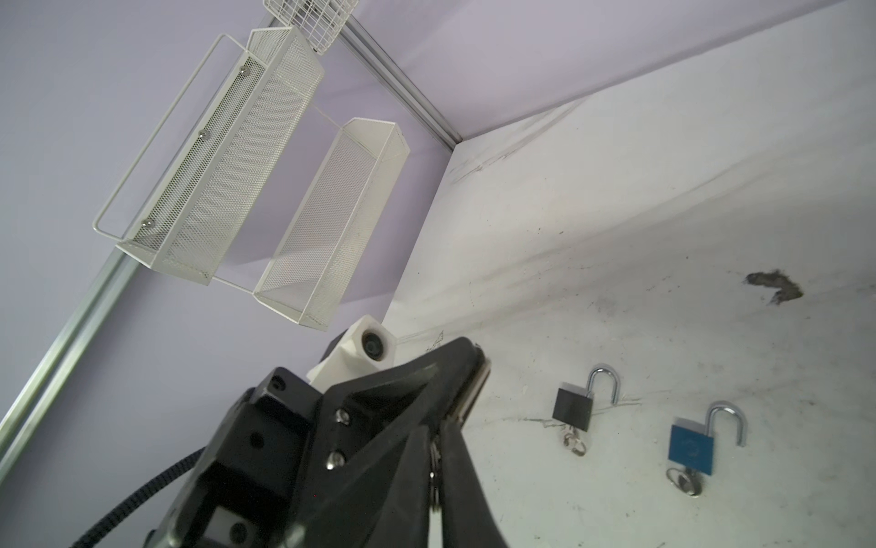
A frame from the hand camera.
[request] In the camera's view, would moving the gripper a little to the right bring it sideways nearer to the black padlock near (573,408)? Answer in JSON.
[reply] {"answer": "yes"}
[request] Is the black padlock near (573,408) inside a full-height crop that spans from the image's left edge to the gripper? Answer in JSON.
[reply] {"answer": "no"}
